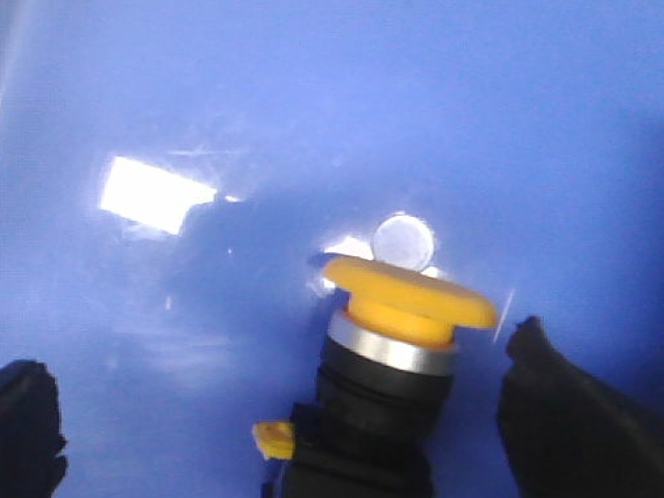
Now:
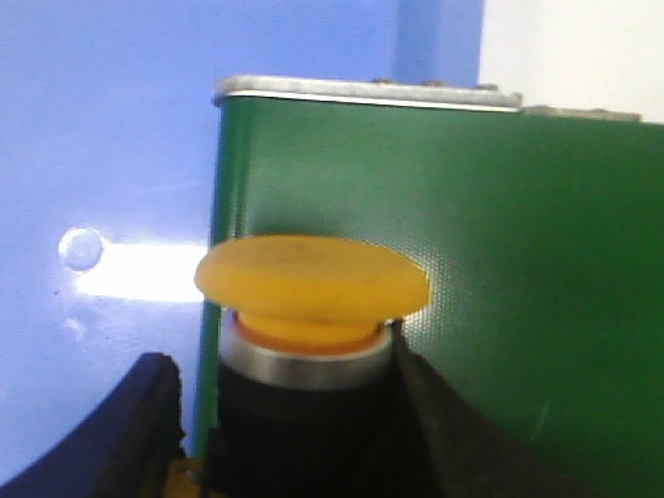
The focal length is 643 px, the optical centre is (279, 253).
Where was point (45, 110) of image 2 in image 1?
[406, 31]
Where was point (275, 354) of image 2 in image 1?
moved
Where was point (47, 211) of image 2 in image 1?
[371, 179]
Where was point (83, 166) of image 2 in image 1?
[439, 127]
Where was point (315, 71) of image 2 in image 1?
out of view
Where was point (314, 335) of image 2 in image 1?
moved
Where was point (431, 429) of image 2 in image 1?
on the gripper
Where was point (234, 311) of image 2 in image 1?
moved
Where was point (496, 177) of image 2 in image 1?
out of view
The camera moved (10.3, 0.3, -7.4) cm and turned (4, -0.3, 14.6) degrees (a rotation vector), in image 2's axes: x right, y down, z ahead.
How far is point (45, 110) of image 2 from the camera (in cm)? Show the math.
Same point in image 1: (406, 31)
Lens distortion: small
Without the rotation = (406, 31) rotated by (-4, 0.3, -14.6) degrees = (353, 55)
Shift in x = 353 - 45 = 308 px
Pixels from centre = 353 - 279 = 74 px
Depth = (focal length * move right - pixels from centre * move ahead) / shift = (643 * 10.3 - 74 * (-7.4)) / 308 = (6622.9 - (-547.6)) / 308 = 7170.5 / 308 = 23.3 cm
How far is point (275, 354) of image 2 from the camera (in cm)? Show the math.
Same point in image 1: it moved, so can't triangulate
Depth: about 10.2 cm
